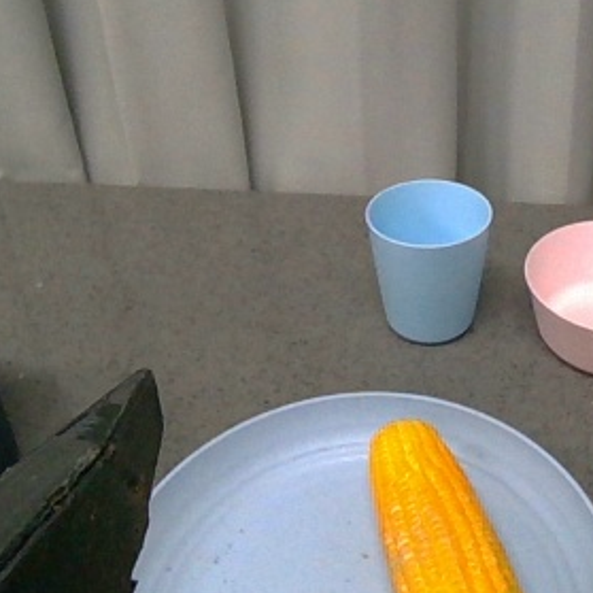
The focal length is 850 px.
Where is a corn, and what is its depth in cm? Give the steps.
Pixel: (453, 562)
Edges: (391, 583), (504, 553)
Size in the image = sqrt((504 - 391)**2 + (583 - 553)**2) = 117 px
Real size ~ 4.8 cm
Depth = focal length * real size / size in the image = 850 * 4.8 / 117 = 34.9 cm
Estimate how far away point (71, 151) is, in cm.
72.5
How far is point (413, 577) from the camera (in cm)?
34.3
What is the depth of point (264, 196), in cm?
71.0
